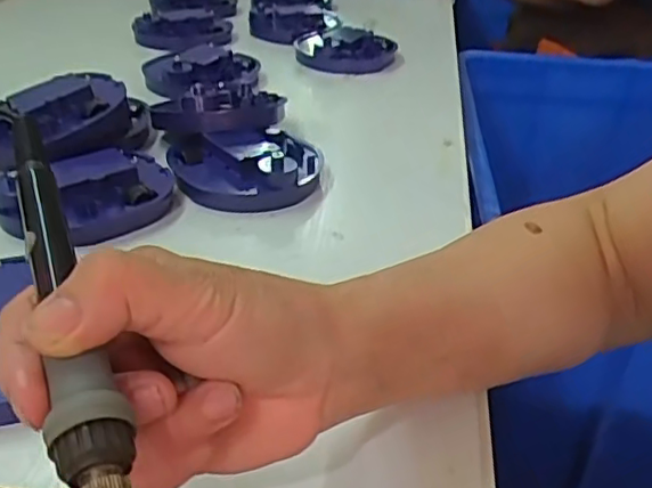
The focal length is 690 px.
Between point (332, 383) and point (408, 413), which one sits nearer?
point (332, 383)

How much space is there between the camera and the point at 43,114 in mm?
468

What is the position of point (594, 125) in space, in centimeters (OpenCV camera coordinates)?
(35.3, -15.5, 90.9)

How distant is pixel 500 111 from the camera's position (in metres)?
0.85

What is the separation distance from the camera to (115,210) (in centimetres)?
43.0

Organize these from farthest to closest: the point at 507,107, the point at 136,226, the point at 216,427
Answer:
the point at 507,107, the point at 136,226, the point at 216,427

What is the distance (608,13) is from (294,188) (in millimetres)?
731

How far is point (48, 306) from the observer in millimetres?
190

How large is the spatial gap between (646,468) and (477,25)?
702mm

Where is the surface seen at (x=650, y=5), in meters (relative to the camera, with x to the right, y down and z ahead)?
(0.463, -0.341, 0.988)

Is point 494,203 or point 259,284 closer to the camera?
point 259,284

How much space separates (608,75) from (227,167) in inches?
24.24

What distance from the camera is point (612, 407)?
55.3 centimetres

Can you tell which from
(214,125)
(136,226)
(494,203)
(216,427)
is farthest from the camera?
(494,203)

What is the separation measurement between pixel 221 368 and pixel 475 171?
41.3 cm

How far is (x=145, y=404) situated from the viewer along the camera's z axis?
20.2cm

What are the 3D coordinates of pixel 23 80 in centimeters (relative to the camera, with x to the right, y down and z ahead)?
(-39.1, -21.1, 89.3)

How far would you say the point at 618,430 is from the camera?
0.57 metres

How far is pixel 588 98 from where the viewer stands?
89.1cm

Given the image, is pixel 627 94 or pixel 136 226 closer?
pixel 136 226

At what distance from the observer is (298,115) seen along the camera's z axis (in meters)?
0.60

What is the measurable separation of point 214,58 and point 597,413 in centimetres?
46.5

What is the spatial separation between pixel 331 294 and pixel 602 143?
0.78 m
